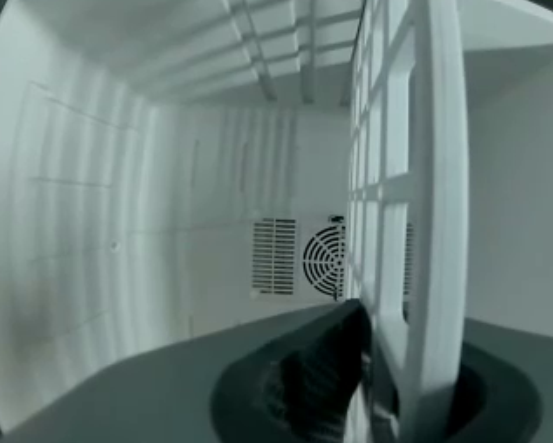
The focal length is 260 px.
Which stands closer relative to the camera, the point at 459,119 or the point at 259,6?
the point at 459,119

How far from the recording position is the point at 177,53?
188 mm

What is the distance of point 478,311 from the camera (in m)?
0.211

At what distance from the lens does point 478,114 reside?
18.9 cm

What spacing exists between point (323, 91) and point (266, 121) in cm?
8.3

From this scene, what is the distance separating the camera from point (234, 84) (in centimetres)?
23.6

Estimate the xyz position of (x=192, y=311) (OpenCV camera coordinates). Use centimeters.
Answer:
(-10.3, 10.8, 33.0)

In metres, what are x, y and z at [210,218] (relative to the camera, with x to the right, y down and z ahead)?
(-0.076, -0.002, 0.314)

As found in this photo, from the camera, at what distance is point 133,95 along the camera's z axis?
0.270m

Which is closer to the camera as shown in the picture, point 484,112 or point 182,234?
point 484,112

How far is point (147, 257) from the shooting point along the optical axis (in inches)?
12.98

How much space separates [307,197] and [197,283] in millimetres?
164

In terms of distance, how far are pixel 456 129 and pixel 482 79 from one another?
188mm

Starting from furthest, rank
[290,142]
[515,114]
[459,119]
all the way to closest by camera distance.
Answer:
[290,142] → [515,114] → [459,119]

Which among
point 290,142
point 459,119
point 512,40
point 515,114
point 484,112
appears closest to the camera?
point 459,119

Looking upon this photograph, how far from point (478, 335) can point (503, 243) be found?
7.01 inches

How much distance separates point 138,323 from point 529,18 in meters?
0.468

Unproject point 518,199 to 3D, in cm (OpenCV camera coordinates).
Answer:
(19.4, -1.0, 15.5)

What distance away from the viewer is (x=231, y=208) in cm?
30.9

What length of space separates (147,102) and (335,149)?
0.741 feet

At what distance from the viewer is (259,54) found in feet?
0.594

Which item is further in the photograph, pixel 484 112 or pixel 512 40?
pixel 484 112

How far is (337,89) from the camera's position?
0.739 feet
